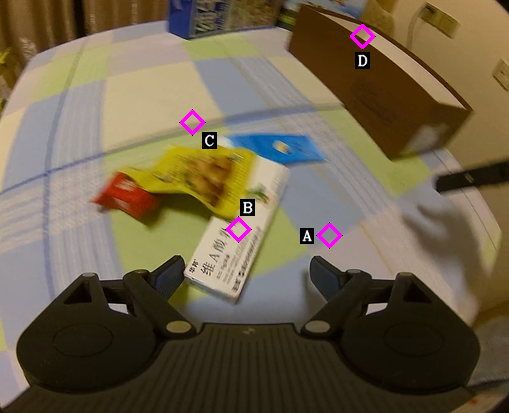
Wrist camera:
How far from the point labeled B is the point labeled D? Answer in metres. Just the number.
0.605
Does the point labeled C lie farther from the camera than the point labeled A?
yes
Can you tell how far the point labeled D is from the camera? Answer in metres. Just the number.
0.450
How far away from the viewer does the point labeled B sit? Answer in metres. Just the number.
0.176
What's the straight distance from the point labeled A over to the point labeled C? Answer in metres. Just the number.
0.196
